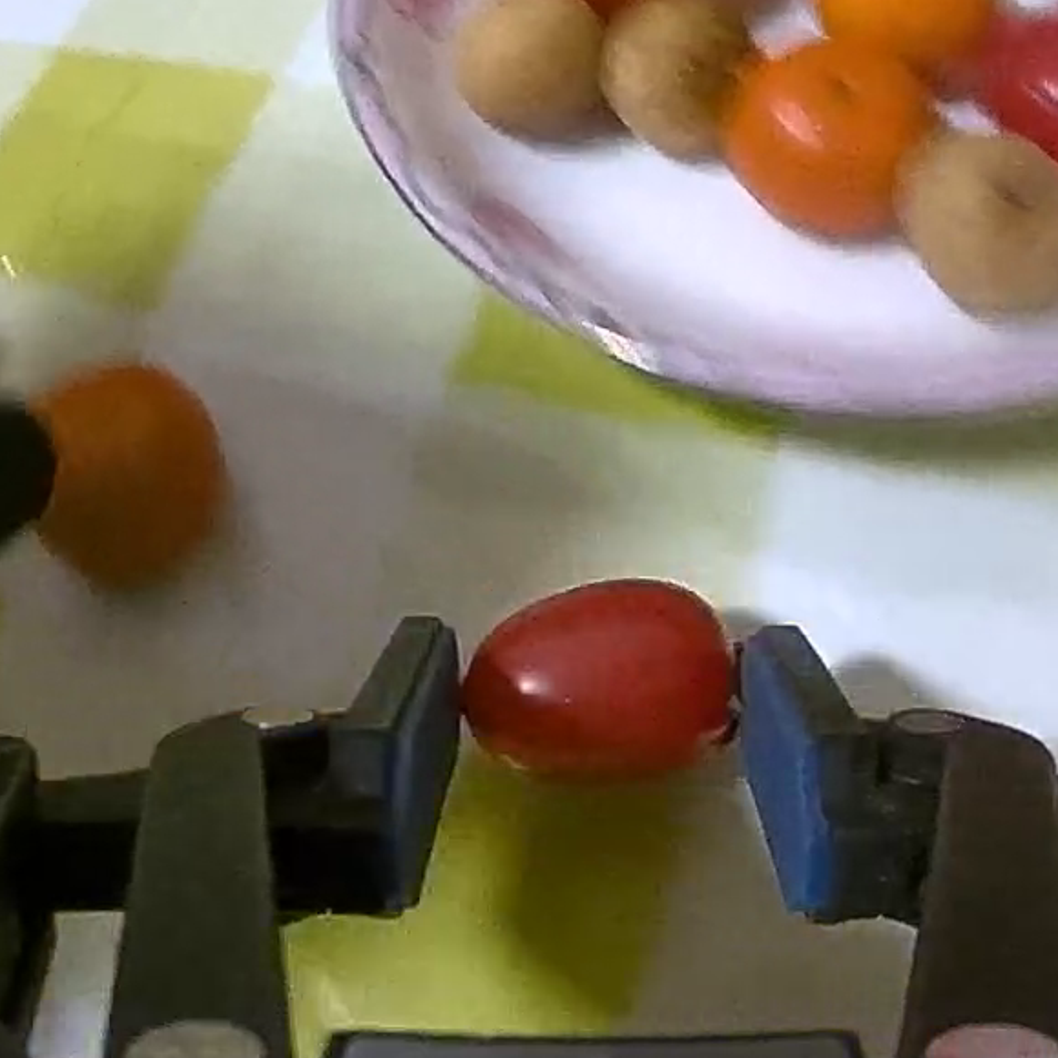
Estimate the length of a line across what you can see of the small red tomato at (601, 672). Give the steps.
Actual size ≈ 2.1 cm
Opposite edges: (601, 582), (601, 779)
Apparent size = 779 − 582 = 197 px
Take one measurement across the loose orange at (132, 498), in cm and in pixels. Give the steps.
Actual size ≈ 3.4 cm
Opposite edges: (125, 364), (138, 590)
Apparent size = √((138 − 125)² + (590 − 364)²) = 226 px
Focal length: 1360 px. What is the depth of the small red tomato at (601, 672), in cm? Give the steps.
Depth = focal length × actual size / apparent size = 1360 × 2.1 / 197 = 14.5 cm
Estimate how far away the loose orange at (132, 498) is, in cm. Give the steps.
Depth = focal length × actual size / apparent size = 1360 × 3.4 / 226 = 20.5 cm
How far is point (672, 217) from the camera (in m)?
0.225
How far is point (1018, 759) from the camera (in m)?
0.091
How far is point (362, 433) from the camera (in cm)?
21.7
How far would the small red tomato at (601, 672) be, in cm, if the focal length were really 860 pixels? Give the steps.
Depth = focal length × actual size / apparent size = 860 × 2.1 / 197 = 9.2 cm
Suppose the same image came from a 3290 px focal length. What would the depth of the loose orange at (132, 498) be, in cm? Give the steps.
Depth = focal length × actual size / apparent size = 3290 × 3.4 / 226 = 49.5 cm
